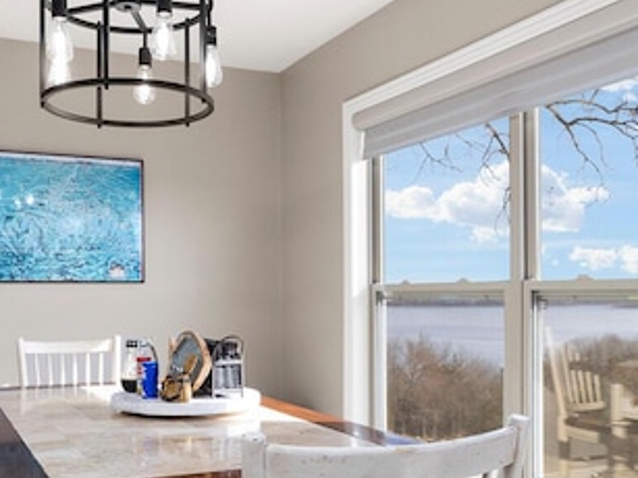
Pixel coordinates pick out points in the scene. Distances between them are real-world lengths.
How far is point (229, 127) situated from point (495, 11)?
1.71 meters

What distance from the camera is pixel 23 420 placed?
1.94 meters

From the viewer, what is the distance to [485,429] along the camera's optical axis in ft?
9.36

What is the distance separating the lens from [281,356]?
4059mm

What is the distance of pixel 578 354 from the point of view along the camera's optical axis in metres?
2.51

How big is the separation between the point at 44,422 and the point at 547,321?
169cm

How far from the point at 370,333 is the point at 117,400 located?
5.27ft

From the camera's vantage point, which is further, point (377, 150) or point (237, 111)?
point (237, 111)

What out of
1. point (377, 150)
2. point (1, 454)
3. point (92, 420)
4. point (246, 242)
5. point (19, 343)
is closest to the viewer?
point (1, 454)

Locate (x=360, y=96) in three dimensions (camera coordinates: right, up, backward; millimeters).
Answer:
(174, 634, -3465)

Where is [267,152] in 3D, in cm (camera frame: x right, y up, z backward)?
(-30, 47, -416)

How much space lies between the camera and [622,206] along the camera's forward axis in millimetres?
2421

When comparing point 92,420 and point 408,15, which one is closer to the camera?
point 92,420

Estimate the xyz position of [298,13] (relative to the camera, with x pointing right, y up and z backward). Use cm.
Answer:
(-10, 99, -341)

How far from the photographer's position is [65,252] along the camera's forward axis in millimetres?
3552

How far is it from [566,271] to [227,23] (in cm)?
189

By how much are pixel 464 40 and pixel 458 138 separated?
15.5 inches

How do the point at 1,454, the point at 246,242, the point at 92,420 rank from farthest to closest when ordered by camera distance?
the point at 246,242
the point at 92,420
the point at 1,454

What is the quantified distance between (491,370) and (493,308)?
23 cm

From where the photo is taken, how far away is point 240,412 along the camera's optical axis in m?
2.16

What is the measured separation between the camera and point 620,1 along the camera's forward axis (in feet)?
7.60

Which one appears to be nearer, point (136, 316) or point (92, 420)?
point (92, 420)

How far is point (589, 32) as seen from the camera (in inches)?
94.4
